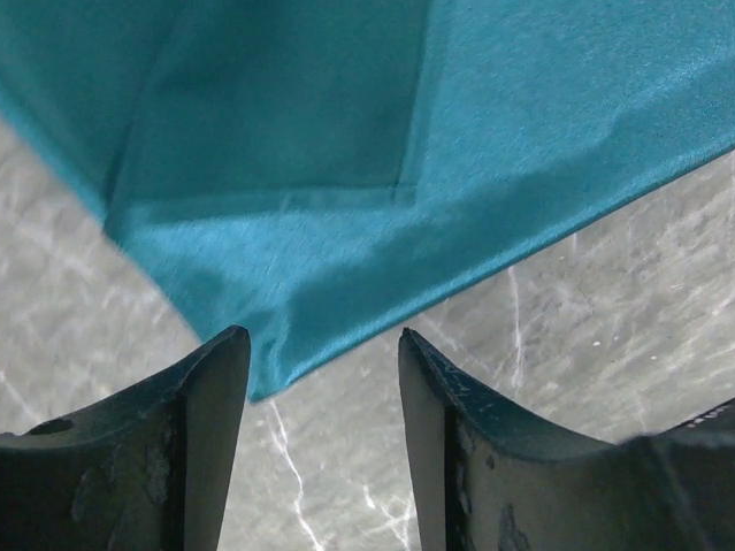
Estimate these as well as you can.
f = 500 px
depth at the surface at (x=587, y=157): 20.3 centimeters
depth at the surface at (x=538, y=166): 20.1 centimeters
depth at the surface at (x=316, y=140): 17.7 centimeters
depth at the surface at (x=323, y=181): 18.5 centimeters
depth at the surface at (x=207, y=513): 10.5 centimeters
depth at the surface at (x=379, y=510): 32.2 centimeters
